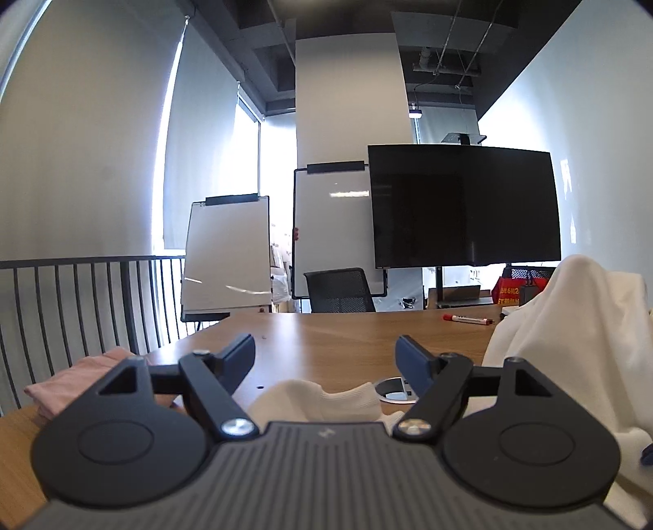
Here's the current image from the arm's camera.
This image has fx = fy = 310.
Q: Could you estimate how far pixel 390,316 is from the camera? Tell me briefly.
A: The range from the camera to pixel 390,316 is 0.80 meters.
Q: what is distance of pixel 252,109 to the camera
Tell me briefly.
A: Pixel 252,109 appears at a camera distance of 2.94 meters.
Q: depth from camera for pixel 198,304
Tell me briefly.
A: Pixel 198,304 sits 1.50 meters from the camera.
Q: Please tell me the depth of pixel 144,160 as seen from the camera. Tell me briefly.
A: Looking through the camera, pixel 144,160 is about 1.41 meters away.
